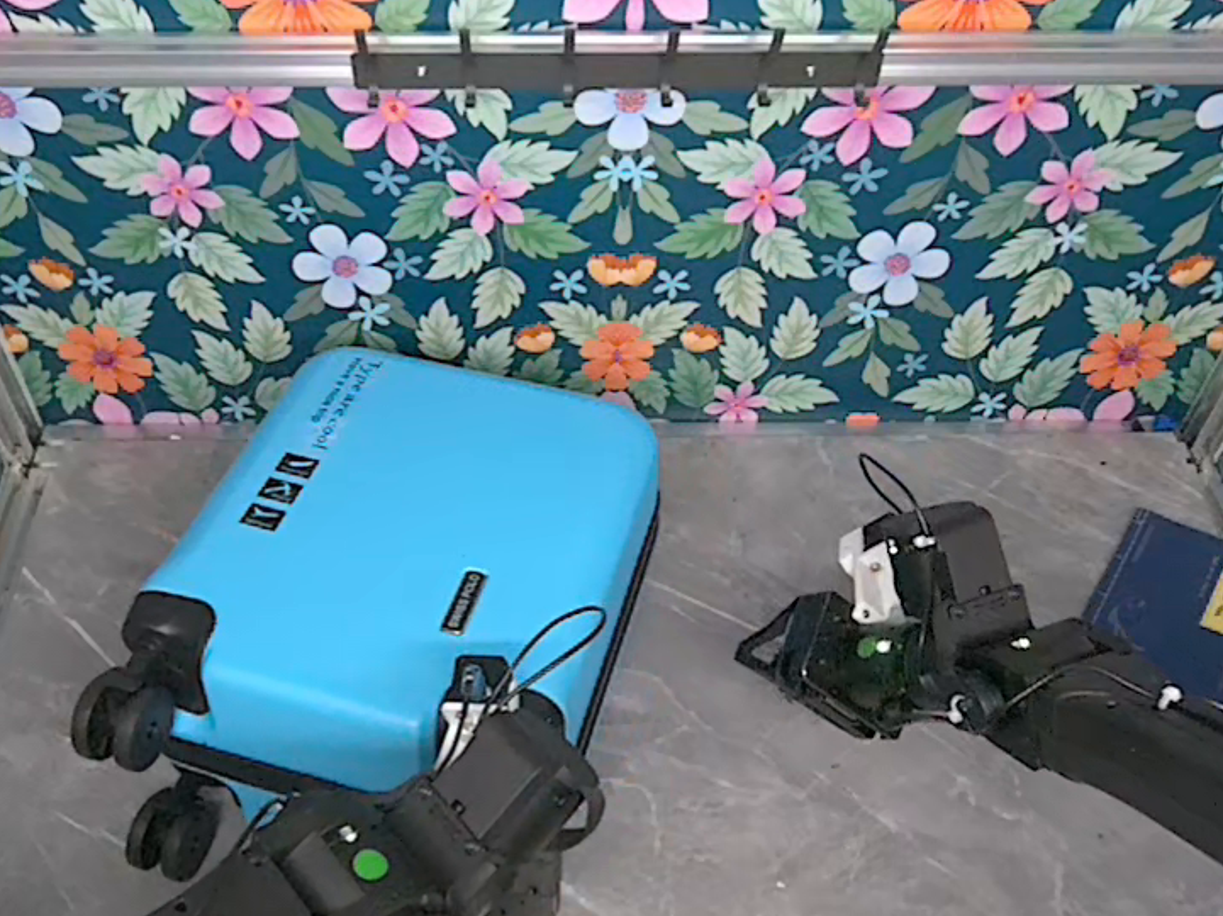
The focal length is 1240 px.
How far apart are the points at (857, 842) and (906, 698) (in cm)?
22.3
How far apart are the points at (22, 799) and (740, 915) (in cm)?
56.4
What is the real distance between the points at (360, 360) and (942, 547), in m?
0.488
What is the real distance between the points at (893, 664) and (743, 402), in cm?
50.7
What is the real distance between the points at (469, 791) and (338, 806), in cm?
6.4
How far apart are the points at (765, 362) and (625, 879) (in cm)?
52.8
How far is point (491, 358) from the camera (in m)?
1.196
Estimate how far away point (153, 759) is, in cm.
82.5
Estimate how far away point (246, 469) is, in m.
0.916
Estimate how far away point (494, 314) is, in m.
1.158
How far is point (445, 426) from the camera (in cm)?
94.5
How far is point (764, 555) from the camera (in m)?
1.133
